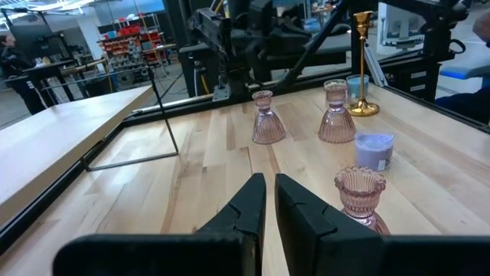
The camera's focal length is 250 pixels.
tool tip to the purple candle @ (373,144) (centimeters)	27.5
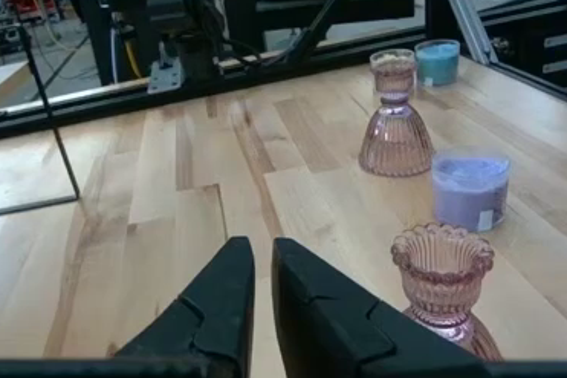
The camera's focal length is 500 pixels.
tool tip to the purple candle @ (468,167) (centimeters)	28.3
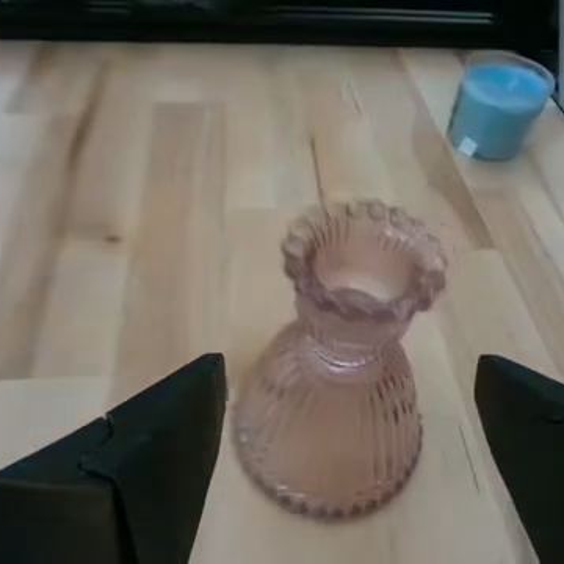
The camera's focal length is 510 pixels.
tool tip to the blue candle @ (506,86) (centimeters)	24.4
